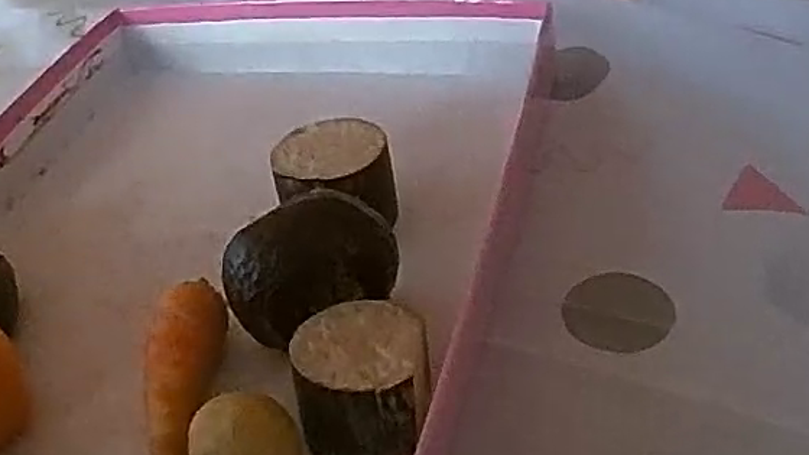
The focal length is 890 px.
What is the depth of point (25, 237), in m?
0.28
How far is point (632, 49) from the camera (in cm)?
32.4
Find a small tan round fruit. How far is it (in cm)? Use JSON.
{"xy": [241, 425], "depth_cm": 18.7}
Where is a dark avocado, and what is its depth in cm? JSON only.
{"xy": [322, 249], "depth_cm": 21.5}
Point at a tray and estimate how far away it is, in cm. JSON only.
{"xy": [113, 178], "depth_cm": 30.3}
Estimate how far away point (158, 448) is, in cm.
20.3
